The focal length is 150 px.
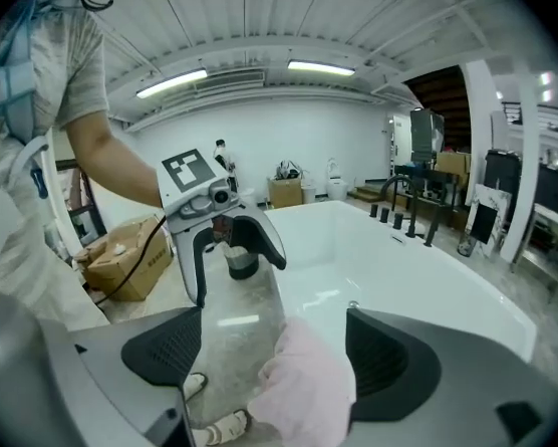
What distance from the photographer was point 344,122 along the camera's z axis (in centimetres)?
349.6

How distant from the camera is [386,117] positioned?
3.643 metres

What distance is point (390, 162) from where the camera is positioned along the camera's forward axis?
13.630 ft

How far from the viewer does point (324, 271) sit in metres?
1.158

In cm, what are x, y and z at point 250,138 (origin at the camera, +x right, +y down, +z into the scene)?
(-64.1, -199.1, 324.5)

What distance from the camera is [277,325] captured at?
847 millimetres

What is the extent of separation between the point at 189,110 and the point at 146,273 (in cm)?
355.9

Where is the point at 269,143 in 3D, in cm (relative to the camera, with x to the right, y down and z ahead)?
(-20.9, -190.2, 336.6)

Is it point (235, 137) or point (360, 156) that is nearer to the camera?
point (235, 137)

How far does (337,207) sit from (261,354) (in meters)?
1.233

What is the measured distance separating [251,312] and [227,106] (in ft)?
12.968

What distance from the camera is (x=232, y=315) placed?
93.4cm

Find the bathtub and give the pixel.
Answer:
(425,275)

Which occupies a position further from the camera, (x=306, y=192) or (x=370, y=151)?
(x=370, y=151)

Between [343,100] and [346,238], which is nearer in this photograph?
[346,238]

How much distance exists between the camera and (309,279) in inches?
43.48

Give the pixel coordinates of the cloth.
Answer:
(308,397)

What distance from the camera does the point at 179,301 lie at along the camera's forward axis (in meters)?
1.053

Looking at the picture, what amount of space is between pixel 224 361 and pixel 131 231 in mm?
1557
